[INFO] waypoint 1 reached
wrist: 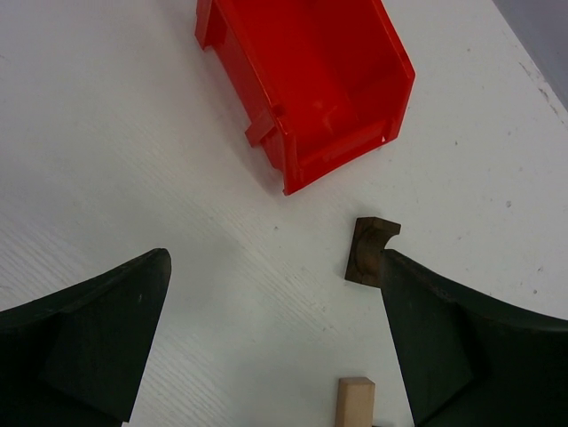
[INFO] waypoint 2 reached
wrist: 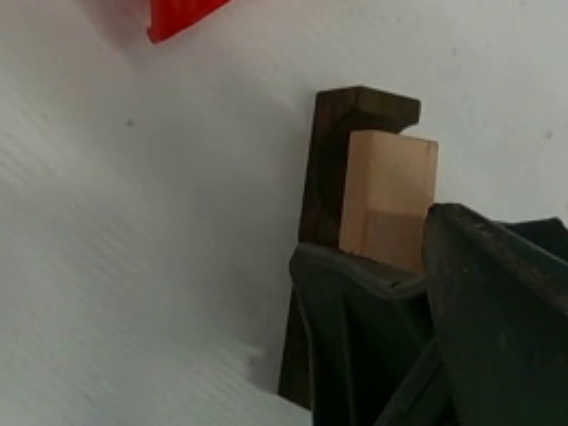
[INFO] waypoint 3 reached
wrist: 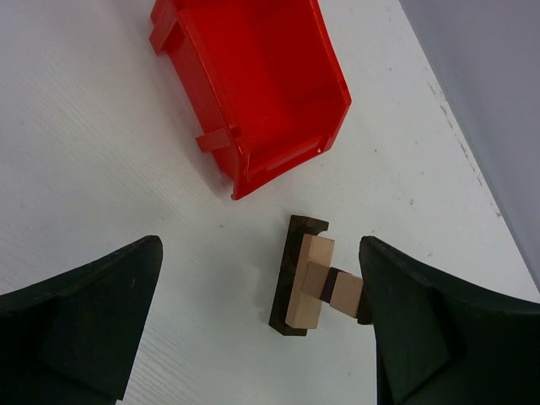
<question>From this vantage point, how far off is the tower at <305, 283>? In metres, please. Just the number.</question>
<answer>0.317</answer>
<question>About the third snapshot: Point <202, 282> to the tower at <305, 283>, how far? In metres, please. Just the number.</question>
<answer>0.098</answer>
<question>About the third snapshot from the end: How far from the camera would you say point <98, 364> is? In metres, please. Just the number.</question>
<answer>0.095</answer>
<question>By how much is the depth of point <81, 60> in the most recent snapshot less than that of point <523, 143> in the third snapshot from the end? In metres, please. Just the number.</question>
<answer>0.156</answer>
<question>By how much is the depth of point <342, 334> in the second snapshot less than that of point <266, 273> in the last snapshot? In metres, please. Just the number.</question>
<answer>0.074</answer>
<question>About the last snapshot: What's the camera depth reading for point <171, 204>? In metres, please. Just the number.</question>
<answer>0.291</answer>
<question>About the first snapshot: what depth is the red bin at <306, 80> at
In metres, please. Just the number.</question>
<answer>0.316</answer>
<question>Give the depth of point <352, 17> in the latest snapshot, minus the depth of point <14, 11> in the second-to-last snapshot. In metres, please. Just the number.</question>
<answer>0.121</answer>
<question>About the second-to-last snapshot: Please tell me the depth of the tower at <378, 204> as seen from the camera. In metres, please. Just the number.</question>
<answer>0.304</answer>
